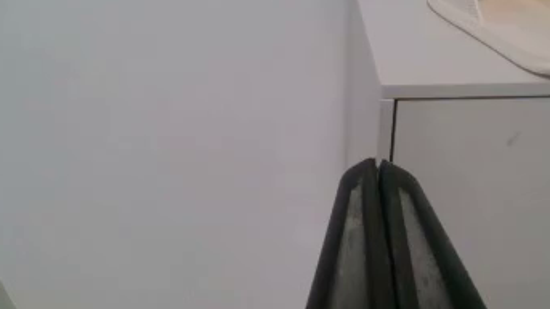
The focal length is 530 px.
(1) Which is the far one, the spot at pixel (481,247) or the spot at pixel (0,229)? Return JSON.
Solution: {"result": "spot at pixel (0,229)"}
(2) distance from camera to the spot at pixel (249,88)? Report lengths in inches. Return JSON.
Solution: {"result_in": 22.1}
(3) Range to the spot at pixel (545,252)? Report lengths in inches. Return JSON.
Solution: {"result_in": 14.0}
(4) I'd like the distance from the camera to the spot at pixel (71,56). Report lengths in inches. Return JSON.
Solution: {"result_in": 21.7}
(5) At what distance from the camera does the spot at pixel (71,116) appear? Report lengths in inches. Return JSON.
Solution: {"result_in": 23.0}
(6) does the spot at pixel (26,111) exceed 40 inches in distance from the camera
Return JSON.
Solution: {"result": false}
